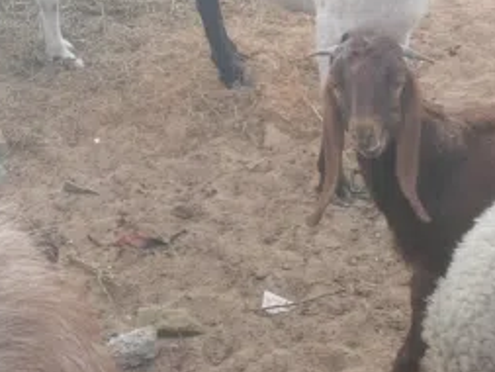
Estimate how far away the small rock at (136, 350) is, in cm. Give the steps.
Edge pixels: (107, 346), (159, 346)
Physical size ≈ 9.6 cm
Size in the image = 159 − 107 = 52 px
Focal length ≈ 1250 px
Distance from the camera = focal length × physical size ÷ size in the image = 1250 × 9.6 ÷ 52 = 230.8 cm
